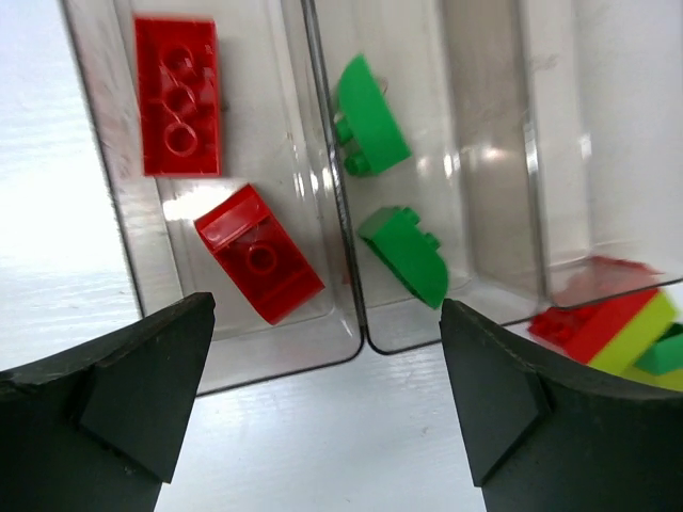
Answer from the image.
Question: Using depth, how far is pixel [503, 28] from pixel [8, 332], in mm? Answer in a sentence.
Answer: The distance is about 287mm.

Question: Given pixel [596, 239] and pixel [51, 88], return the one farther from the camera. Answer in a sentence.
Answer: Pixel [596, 239], it's more distant.

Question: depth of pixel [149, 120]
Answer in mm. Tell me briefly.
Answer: 169mm from the camera.

